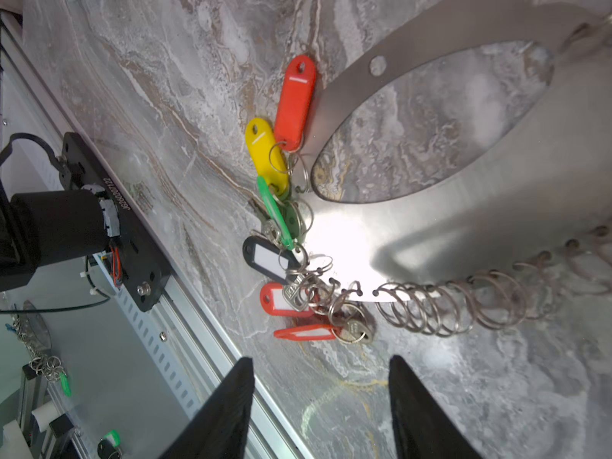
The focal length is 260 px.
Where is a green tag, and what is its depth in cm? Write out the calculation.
Position in the image: (269, 201)
Endpoints: (257, 177), (292, 249)
Apparent span = √((292 - 257)² + (249 - 177)²) = 80 px
Physical span ≈ 4.8 cm
Distance = focal length × physical span / apparent span = 260 × 4.8 / 80 = 15.6 cm
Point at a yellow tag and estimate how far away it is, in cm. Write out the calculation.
Position in the image: (259, 132)
Endpoints: (253, 119), (281, 195)
Apparent span = √((281 - 253)² + (195 - 119)²) = 81 px
Physical span ≈ 5.0 cm
Distance = focal length × physical span / apparent span = 260 × 5.0 / 81 = 16.0 cm
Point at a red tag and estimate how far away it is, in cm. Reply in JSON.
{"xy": [299, 82], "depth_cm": 14.5}
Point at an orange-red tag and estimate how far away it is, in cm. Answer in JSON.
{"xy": [274, 303], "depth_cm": 18.5}
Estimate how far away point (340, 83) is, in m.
0.138
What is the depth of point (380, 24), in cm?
12.5
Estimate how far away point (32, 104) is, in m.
0.331
